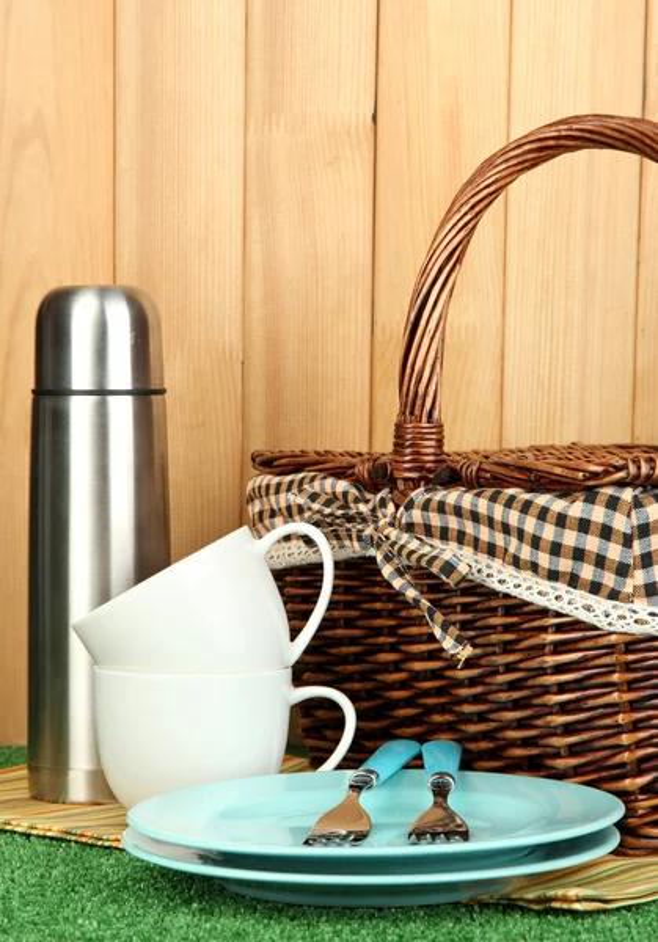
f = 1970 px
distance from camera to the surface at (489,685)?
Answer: It's roughly 93.7 cm from the lens.
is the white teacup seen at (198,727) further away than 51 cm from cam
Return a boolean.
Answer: True
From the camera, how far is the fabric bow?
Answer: 94.8 cm or so.
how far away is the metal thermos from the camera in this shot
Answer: Around 99.1 cm.
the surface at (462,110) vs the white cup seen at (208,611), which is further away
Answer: The surface at (462,110).
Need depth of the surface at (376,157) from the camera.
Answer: Somewhere near 118.9 cm.
